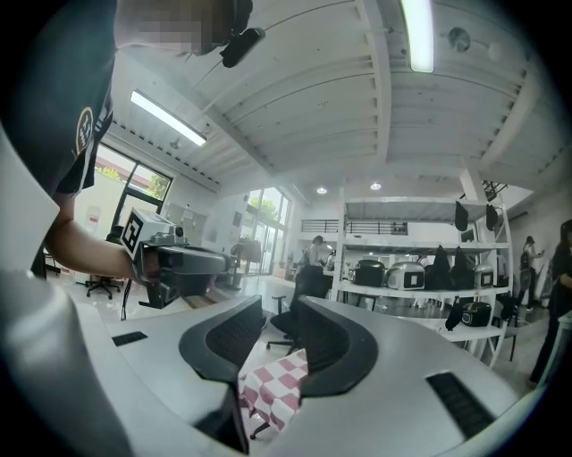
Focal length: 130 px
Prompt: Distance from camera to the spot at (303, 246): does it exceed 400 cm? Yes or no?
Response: yes

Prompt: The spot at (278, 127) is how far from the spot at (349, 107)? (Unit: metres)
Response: 0.951 m

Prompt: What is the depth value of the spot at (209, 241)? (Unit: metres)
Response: 3.178 m

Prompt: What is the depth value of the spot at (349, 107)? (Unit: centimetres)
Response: 116.2 cm

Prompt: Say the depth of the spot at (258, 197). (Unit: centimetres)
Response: 519.1 cm

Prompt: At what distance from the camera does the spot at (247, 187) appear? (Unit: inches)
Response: 117.0 in

